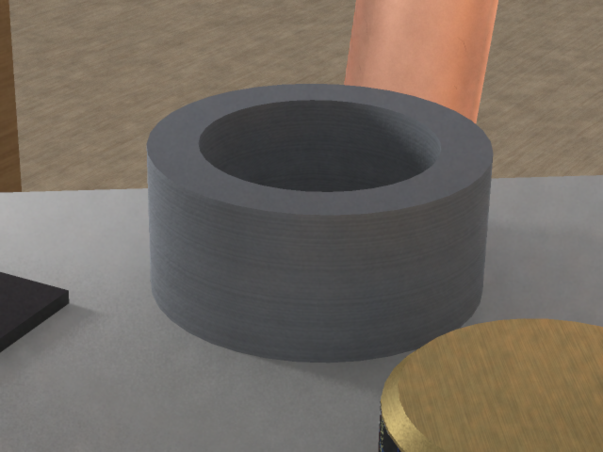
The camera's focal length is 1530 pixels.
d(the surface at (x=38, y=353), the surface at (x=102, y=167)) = 3.194 m
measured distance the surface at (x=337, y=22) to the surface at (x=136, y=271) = 4.212 m
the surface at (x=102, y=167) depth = 3.617 m
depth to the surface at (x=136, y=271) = 0.502 m
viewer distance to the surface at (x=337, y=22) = 4.662 m
